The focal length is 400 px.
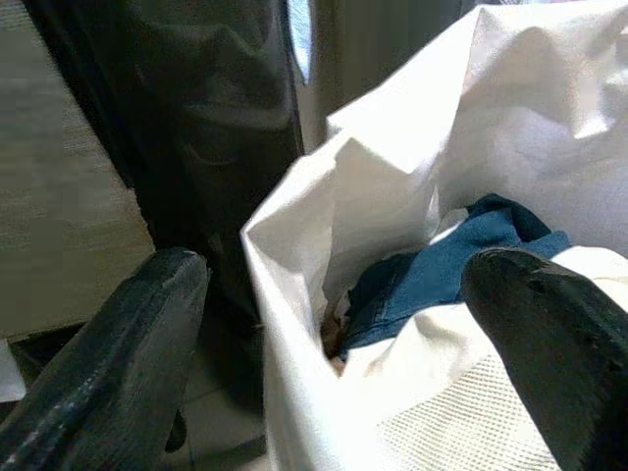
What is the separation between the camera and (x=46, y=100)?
0.647 ft

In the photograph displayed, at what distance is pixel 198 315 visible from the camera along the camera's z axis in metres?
0.097

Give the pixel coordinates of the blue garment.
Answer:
[452,275]

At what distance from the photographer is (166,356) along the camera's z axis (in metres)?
0.073

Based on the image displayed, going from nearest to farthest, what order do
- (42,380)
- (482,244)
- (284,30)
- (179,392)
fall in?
(42,380) → (179,392) → (284,30) → (482,244)

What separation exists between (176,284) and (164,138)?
0.191 m

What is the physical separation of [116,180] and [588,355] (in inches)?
9.66

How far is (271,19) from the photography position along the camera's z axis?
0.223m

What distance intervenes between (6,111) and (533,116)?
343mm

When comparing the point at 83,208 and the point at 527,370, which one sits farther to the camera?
the point at 83,208

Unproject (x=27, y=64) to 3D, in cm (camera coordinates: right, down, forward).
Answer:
(-13.3, -7.8, 18.4)

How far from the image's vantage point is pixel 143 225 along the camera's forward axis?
10.44 inches

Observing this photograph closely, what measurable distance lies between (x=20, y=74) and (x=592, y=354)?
23.9cm

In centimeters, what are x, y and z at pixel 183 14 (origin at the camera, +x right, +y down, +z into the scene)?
(-6.7, -11.2, 20.3)

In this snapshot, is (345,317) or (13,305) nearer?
(13,305)

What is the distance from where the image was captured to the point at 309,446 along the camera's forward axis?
0.383 ft

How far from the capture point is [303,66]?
27.4 cm

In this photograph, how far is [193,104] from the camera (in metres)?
0.241
